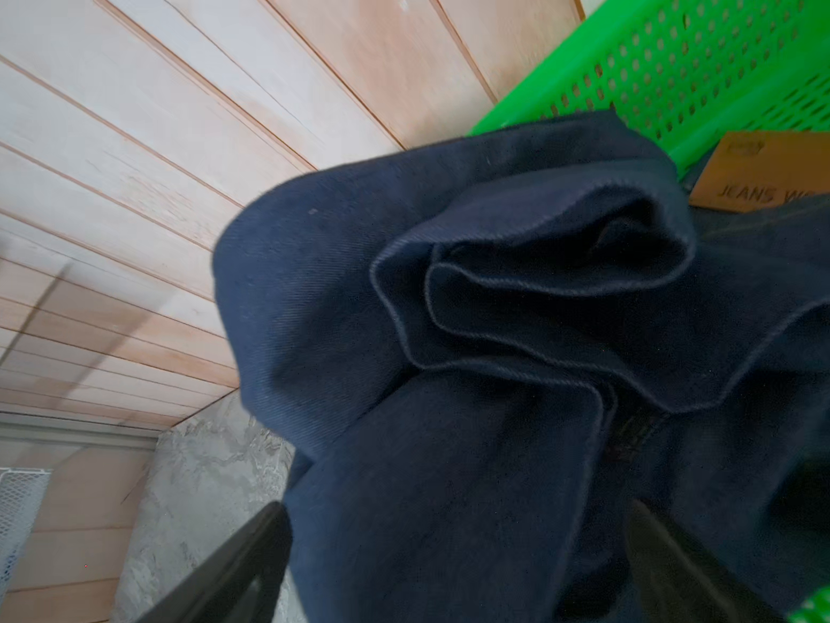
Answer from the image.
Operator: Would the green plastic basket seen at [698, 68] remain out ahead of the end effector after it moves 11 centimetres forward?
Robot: Yes
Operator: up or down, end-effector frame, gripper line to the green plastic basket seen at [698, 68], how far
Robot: 11.4 centimetres up
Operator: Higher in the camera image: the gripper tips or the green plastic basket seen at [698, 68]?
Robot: The green plastic basket seen at [698, 68]
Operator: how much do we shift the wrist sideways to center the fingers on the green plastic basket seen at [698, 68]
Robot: 14.5 centimetres to the right
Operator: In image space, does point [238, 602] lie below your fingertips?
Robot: Yes
